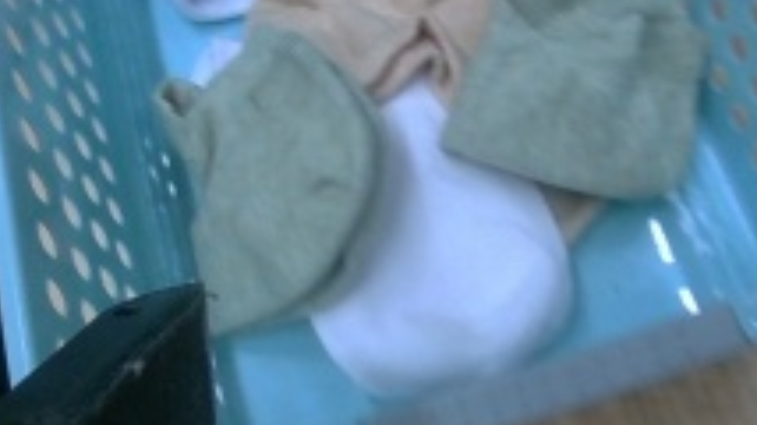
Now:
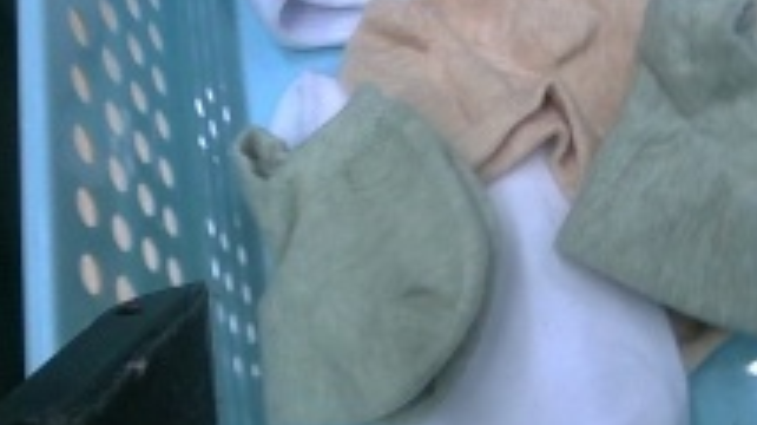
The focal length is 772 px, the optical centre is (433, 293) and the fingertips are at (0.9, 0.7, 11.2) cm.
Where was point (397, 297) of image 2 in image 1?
[305, 192]
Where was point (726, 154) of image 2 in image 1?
[572, 53]
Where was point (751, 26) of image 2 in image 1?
out of view
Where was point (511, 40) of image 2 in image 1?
out of view
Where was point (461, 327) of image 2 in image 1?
[359, 202]
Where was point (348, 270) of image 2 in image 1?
[262, 178]
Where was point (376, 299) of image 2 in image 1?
[288, 197]
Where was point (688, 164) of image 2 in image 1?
[541, 65]
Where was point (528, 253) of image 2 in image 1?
[418, 156]
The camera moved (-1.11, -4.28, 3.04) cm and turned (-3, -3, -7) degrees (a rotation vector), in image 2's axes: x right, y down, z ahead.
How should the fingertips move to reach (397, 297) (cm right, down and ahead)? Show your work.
Same point in image 1: (305, 192)
Lens distortion: small
Without the rotation = (305, 192) rotated by (3, 3, 7) degrees = (361, 139)
Parallax in y = 139 - 297 = -158 px
Pixels from centre = 139 - 293 = -154 px
Depth = (focal length * move down - pixels from centre * move ahead) / parallax = (772 * (-4.28) - (-154) * 3.04) / (-158) = (-3304.16 - (-468.16)) / (-158) = -2836 / (-158) = 17.9 cm
Right of the camera = (x - centre x) * depth / focal length = (397 - 433) * 17.9 / 772 = -0.8 cm
Down from the camera = (y - centre y) * depth / focal length = (297 - 293) * 17.9 / 772 = 0.1 cm
Offset = (right, down, depth) - fingertips = (-0.8, 0.1, 17.9) - (0.9, 0.7, 11.2) = (-1.7, -0.6, 6.7) cm
Between the fingers? no
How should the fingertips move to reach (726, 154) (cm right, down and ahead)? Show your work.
Same point in image 1: (572, 53)
Lens distortion: small
Without the rotation = (572, 53) rotated by (3, 3, 7) degrees = (649, 27)
Parallax in y = 27 - 154 = -127 px
Pixels from centre = 27 - 293 = -266 px
Depth = (focal length * move down - pixels from centre * move ahead) / parallax = (772 * (-4.28) - (-266) * 3.04) / (-127) = (-3304.16 - (-808.64)) / (-127) = -2495.52 / (-127) = 19.6 cm
Right of the camera = (x - centre x) * depth / focal length = (726 - 433) * 19.6 / 772 = 7.4 cm
Down from the camera = (y - centre y) * depth / focal length = (154 - 293) * 19.6 / 772 = -3.5 cm
Offset = (right, down, depth) - fingertips = (7.4, -3.5, 19.6) - (0.9, 0.7, 11.2) = (6.5, -4.2, 8.4) cm
Between the fingers? no
